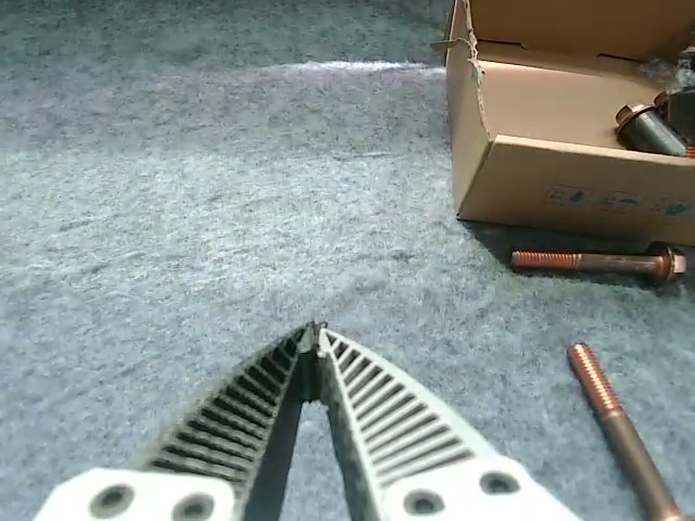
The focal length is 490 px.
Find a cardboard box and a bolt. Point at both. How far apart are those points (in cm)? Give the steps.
Cardboard box: at (539, 86), depth ≈ 29.5 cm
Bolt: at (619, 429), depth ≈ 17.9 cm
Difference in the image plane ≈ 16.7 cm
Depth difference = 29.5 - 17.9 = 11.6 cm
Straight-line distance = √(difference in the image plane² + depth difference²) = √(16.7² + 11.6²) = 20.3 cm
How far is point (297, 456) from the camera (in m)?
0.172
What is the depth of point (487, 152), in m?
0.197
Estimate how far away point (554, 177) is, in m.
0.204
